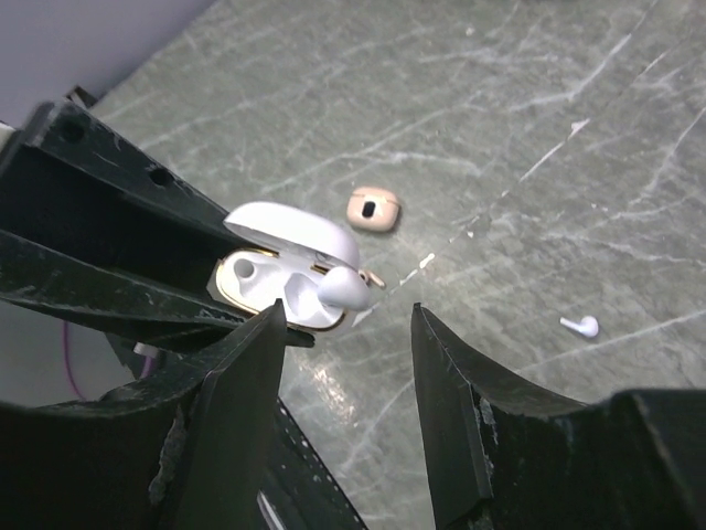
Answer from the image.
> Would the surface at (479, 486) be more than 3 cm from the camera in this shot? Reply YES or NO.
YES.
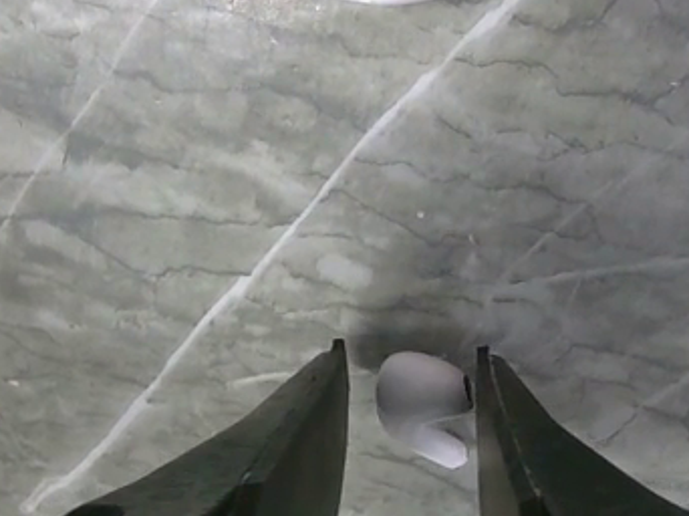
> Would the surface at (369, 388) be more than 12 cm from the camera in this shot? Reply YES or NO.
YES.
